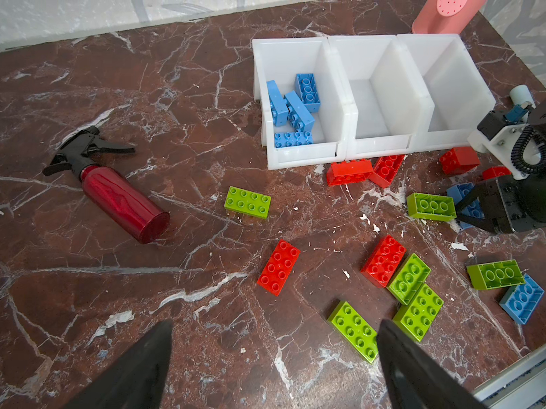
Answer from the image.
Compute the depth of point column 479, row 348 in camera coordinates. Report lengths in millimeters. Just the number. 311
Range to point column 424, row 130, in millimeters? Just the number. 353
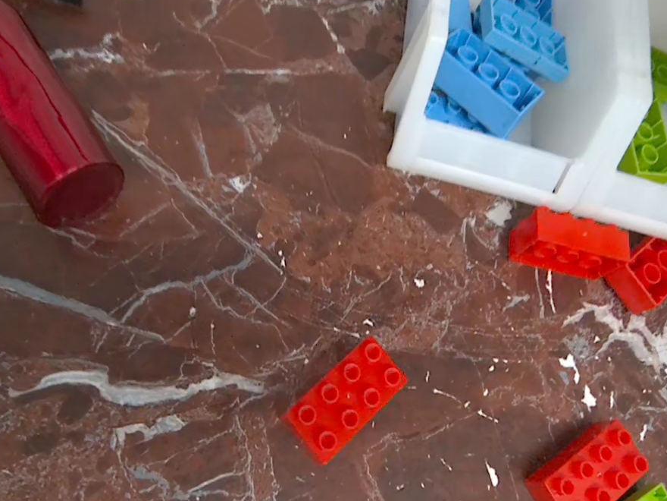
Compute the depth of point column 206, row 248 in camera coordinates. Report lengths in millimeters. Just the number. 292
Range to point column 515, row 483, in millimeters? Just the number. 289
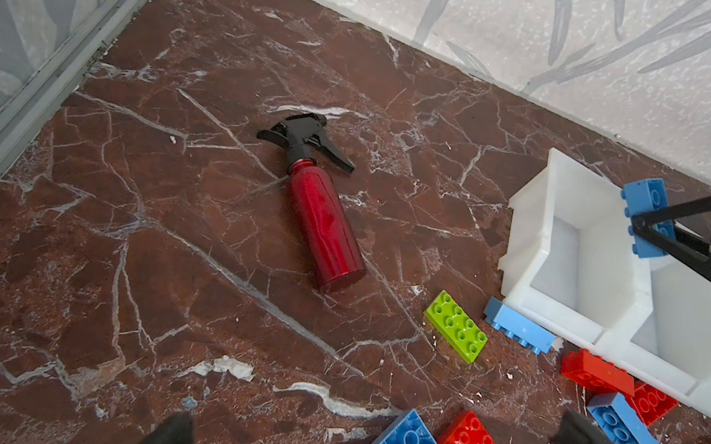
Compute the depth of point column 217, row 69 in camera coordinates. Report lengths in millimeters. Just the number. 434
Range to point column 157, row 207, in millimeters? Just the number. 346
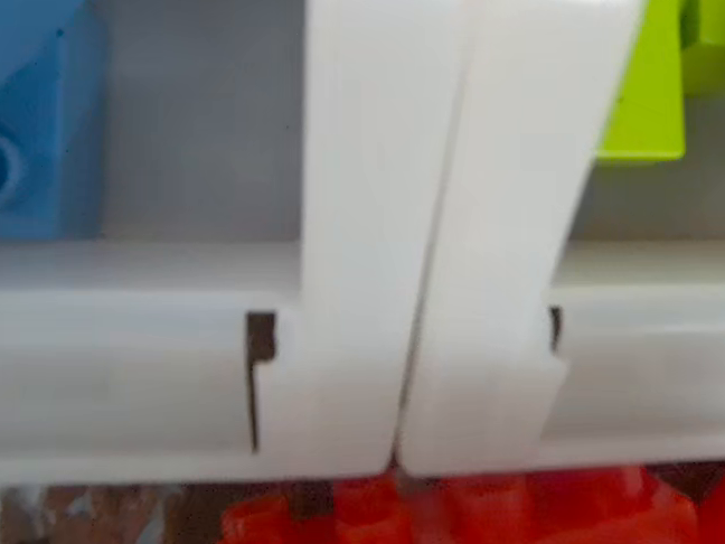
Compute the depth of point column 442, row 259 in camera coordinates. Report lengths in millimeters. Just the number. 62
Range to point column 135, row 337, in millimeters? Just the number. 77
